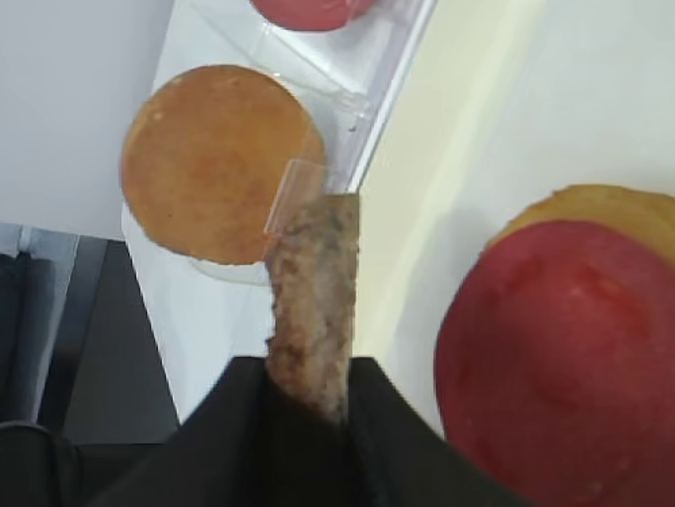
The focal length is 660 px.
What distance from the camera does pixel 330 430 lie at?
106 mm

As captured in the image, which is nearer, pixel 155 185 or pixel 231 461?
pixel 231 461

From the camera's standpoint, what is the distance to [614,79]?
194 mm

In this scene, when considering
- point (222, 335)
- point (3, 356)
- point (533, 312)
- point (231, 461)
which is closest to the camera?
point (231, 461)

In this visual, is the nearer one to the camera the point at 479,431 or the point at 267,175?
the point at 479,431

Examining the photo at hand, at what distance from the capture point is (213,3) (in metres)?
0.567

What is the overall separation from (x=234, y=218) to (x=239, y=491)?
23.6cm

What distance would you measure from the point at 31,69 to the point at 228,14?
275mm

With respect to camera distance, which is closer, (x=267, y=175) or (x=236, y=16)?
(x=267, y=175)

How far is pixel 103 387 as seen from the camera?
35.91 inches

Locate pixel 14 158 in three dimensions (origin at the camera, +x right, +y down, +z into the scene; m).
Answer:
(-0.352, -0.103, 0.707)

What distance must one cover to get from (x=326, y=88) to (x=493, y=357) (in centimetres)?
21.1

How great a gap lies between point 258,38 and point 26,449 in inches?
12.67

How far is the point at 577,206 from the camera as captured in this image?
171mm

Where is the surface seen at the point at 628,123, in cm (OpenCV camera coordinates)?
(8.0, -3.6, 18.7)

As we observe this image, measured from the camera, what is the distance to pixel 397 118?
0.811 ft

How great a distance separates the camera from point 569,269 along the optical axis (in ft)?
0.545

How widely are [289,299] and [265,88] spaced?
0.206 m

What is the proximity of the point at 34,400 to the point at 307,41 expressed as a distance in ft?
2.708

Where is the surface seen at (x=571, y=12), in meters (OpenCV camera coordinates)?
(0.073, -0.075, 0.212)

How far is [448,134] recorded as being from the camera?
0.250m

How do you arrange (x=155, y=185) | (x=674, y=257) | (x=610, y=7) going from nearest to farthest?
(x=674, y=257), (x=610, y=7), (x=155, y=185)

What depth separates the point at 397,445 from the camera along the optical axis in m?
0.086
